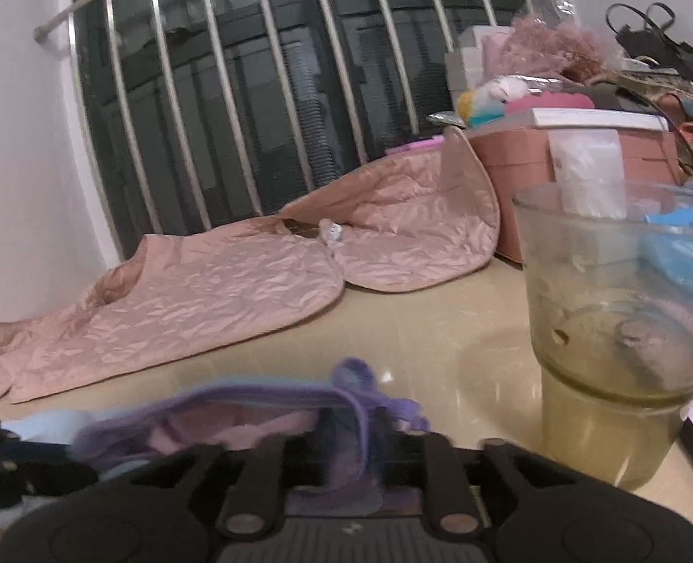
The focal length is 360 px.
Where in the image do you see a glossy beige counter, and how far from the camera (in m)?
(419, 339), 0.255 m

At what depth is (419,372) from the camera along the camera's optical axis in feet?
0.717

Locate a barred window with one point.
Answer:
[236, 98]

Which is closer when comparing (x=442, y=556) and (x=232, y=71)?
(x=442, y=556)

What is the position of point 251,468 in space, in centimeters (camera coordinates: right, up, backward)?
(-2.2, -4.1, -7.1)

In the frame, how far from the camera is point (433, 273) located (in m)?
0.354

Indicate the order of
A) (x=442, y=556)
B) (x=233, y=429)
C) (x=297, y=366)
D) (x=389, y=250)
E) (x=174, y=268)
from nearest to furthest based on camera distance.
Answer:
(x=442, y=556) → (x=233, y=429) → (x=297, y=366) → (x=389, y=250) → (x=174, y=268)

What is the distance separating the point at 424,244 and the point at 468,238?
0.217ft

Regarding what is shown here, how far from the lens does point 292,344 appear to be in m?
0.294

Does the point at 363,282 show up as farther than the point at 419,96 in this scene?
No

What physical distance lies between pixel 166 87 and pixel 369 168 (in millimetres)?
579

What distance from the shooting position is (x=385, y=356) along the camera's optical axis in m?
0.244

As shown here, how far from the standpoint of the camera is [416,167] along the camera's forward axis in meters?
0.541

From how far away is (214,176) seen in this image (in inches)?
33.43

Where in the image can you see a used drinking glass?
(625, 329)

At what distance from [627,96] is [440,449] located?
1.416 feet

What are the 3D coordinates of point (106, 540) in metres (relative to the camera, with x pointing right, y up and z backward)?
(-0.039, -0.039, -0.037)

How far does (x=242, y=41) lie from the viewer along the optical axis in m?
0.771

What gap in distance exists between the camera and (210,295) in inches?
18.59

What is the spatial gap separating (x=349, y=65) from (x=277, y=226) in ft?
1.377
